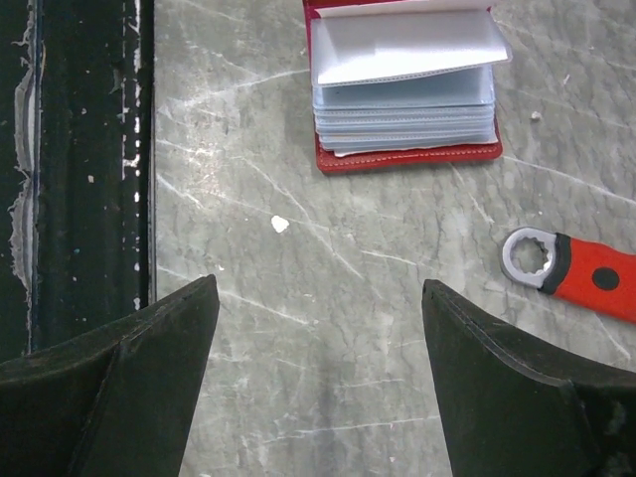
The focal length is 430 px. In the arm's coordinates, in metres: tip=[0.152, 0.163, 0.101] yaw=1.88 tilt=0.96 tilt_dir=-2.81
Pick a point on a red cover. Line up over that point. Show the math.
Red cover: at (461, 153)
Going straight down, the gripper lands at: (329, 285)
Error right in the image ≈ 0.074 m
Error up in the image ≈ 0.073 m
Image right, in the arm's axes = (cos(yaw), sin(yaw)) = (cos(1.88), sin(1.88)) = (-0.304, 0.953)
Image up, in the arm's axes = (-sin(yaw), cos(yaw)) = (-0.953, -0.304)
Move = error right × image right + error up × image up = 0.074 × (-0.304, 0.953) + 0.073 × (-0.953, -0.304) = (-0.092, 0.048) m
Goal = tip + move = (0.152, 0.163) + (-0.092, 0.048) = (0.060, 0.211) m
Length of the move = √((-0.092)² + 0.048²) = 0.104 m
Lined up already (within 0.02 m)? 0.104 ≥ 0.02, so no
